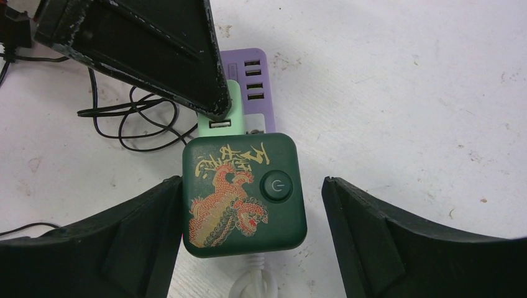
end effector to the lilac plastic power strip located at (x=244, y=61) axial:
11.4 cm
lateral move to align with the lilac plastic power strip located at (x=244, y=61):
Left by 1.1 cm
the dark green cube adapter located at (x=242, y=184) lateral offset:
Left by 0.6 cm
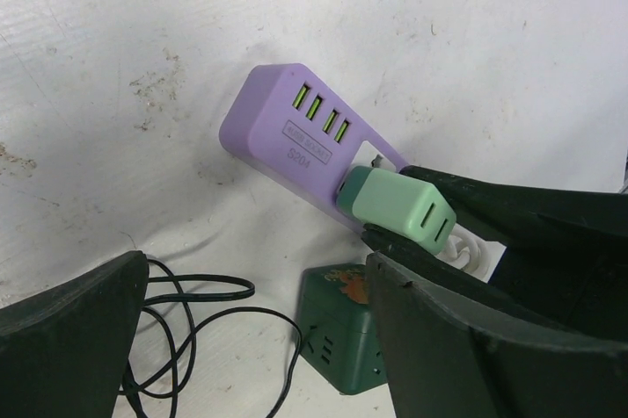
end effector to the purple USB block located at (x=294, y=132) axial:
6.2 cm
lateral move to align with the purple USB block located at (x=294, y=132):
Right by 1.7 cm
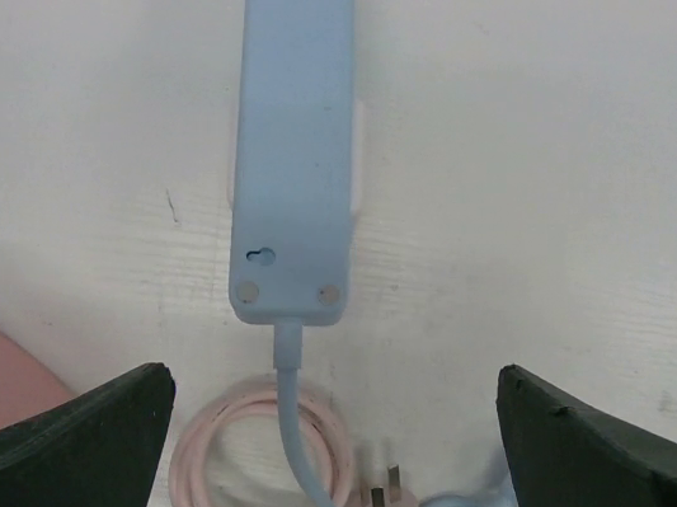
end effector to the metal prong located at (x=393, y=470) axial:
4.1 cm
lateral move to align with the metal prong located at (x=393, y=470):
Right by 2.7 cm
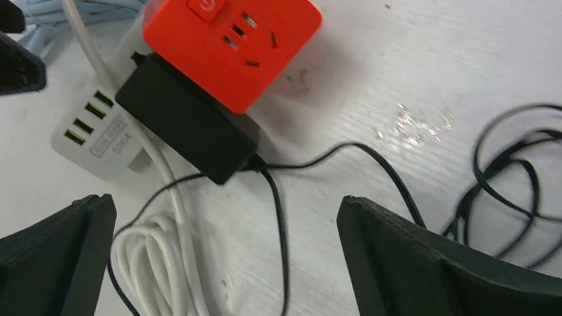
end effector to the plug located at (x=232, y=19) axial:
7.3 cm
lateral move to align with the white power strip located at (x=94, y=141):
Left by 8.2 cm
